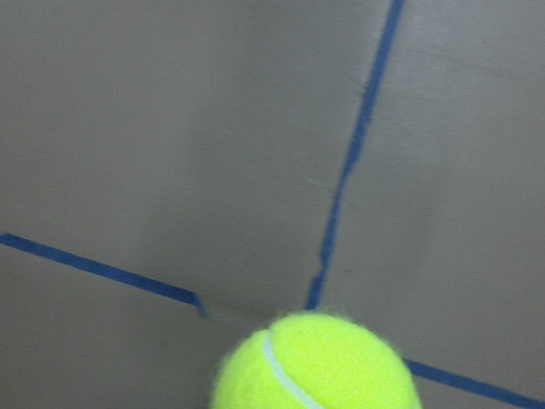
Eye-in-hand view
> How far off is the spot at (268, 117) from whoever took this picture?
35 centimeters.
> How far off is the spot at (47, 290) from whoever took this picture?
35 centimeters.
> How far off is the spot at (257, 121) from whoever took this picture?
35 centimeters.
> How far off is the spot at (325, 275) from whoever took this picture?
33 centimeters.
